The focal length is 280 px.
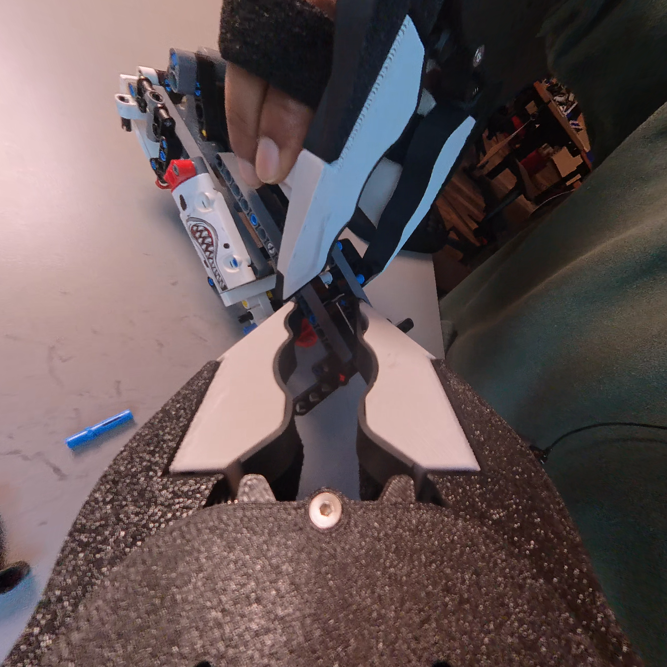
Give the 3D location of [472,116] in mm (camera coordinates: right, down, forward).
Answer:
(63, -98, 126)

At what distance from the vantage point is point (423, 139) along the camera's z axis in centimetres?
12.8

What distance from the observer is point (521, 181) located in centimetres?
135.0

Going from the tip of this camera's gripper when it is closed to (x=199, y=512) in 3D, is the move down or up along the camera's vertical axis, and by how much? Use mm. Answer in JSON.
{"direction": "down", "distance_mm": 48}

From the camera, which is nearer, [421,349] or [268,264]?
[421,349]

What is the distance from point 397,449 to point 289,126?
109mm

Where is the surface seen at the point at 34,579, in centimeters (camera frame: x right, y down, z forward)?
(-11.0, 9.1, 10.3)

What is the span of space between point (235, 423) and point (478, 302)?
297 millimetres

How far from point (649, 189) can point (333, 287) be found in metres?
0.248

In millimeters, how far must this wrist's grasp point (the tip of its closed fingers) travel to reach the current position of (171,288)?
100

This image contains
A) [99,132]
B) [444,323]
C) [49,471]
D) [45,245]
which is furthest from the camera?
[444,323]

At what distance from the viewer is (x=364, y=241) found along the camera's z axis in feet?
0.964

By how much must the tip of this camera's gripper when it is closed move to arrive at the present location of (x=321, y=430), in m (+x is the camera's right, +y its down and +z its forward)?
(-0.008, 0.080, 0.036)

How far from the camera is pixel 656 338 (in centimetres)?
17.4

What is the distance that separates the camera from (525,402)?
221mm

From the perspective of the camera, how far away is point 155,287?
164mm

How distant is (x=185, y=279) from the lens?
0.176m

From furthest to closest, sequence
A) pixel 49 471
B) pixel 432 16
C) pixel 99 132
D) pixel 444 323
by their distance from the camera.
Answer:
pixel 444 323 → pixel 99 132 → pixel 49 471 → pixel 432 16

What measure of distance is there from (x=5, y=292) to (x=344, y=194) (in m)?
0.160

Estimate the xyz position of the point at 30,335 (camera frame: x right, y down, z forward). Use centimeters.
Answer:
(-13.8, 0.1, 12.7)

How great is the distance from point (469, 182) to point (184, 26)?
3175mm

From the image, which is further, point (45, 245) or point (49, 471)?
point (45, 245)

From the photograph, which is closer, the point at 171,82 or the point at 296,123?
the point at 296,123

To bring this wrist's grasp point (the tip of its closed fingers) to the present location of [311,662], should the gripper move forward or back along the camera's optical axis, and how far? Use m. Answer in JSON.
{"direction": "back", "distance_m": 0.116}

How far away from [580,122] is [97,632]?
4.604m

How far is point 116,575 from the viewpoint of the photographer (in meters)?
0.044

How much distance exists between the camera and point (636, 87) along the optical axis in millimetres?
226
